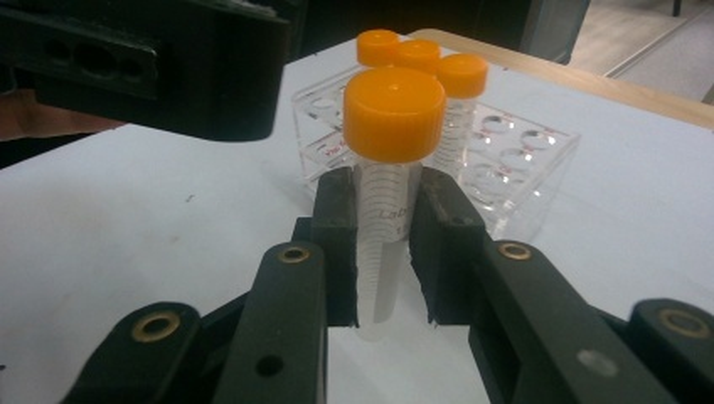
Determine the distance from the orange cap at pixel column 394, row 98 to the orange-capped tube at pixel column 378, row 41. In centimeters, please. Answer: 12.1 cm
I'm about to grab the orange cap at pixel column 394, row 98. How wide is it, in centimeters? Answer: 1.8 cm
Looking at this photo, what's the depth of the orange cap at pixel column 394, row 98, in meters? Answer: 0.065 m
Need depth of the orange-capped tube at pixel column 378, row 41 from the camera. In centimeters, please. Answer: 17.2 cm
